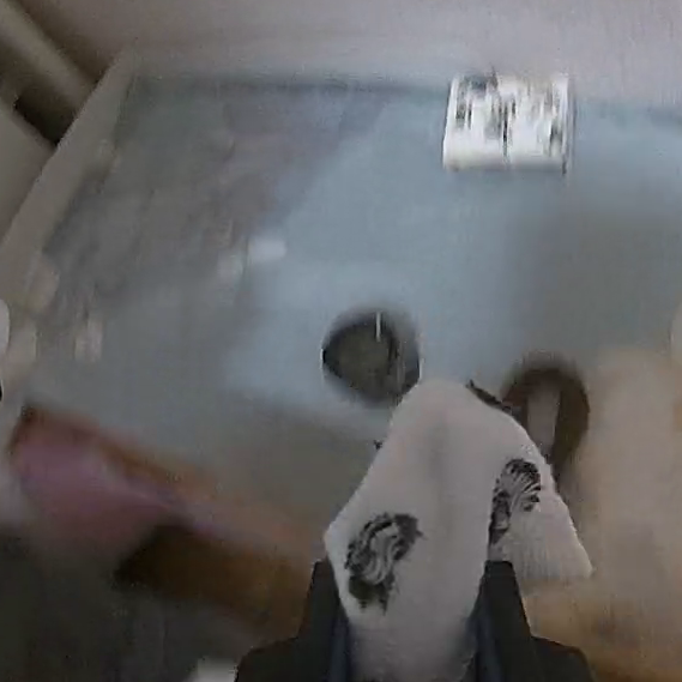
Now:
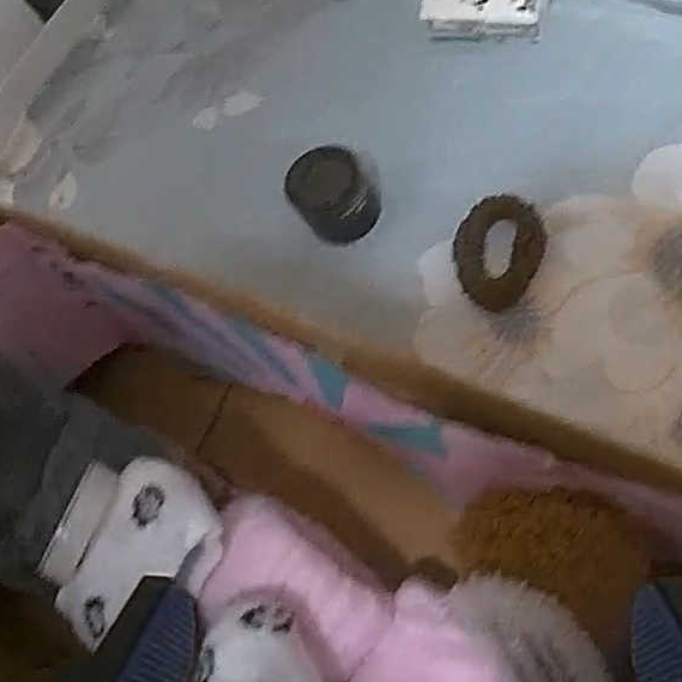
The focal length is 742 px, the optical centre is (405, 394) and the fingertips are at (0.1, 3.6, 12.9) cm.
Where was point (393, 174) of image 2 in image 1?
[429, 332]
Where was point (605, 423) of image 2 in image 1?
[654, 595]
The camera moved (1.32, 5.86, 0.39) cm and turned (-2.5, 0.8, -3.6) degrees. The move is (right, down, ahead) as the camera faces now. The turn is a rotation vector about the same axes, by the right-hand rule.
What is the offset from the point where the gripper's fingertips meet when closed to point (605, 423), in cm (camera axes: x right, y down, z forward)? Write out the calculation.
In image 1: (654, 595)
Lens distortion: too large to triangulate
Depth by eye ≈ 26.6 cm
Right of the camera ≈ 7.4 cm
Down from the camera ≈ 1.1 cm
From the fingertips = (right, down, depth) - fingertips = (7.4, 1.1, 26.6) - (0.1, 3.6, 12.9) = (7.3, -2.5, 13.7) cm
Between the fingers? no
